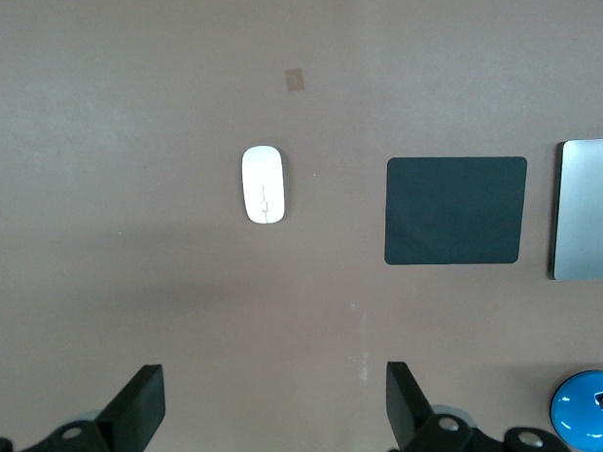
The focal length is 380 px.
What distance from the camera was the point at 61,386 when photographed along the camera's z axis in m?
0.618

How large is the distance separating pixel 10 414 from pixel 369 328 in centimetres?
61.7

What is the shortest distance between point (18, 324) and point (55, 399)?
0.466 ft

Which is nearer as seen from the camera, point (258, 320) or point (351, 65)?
point (351, 65)

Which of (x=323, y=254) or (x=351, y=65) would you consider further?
(x=323, y=254)

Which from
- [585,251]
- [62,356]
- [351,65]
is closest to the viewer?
[351,65]

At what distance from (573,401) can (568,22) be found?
57.4cm

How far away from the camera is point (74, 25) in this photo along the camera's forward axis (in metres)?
0.519

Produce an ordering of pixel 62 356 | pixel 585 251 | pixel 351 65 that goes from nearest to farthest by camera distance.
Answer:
pixel 351 65
pixel 585 251
pixel 62 356

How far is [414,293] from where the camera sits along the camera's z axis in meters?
0.590

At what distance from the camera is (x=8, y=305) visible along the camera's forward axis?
1.946 feet

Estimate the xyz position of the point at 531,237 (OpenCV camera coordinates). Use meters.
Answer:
(0.352, 0.018, 0.574)

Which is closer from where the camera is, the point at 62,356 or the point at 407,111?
the point at 407,111

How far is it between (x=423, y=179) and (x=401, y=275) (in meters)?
0.151

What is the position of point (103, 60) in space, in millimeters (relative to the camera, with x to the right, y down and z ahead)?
(-279, -233, 527)

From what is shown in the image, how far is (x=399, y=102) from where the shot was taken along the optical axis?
1.766 feet

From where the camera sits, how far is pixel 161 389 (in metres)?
0.151

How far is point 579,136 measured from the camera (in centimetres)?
54.7

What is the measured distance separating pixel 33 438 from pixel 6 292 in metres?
0.262

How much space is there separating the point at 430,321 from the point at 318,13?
1.599 ft

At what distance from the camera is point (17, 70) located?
53.0 cm

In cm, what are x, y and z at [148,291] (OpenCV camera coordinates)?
(-24.1, 10.3, 58.9)

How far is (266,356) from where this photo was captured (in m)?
0.609
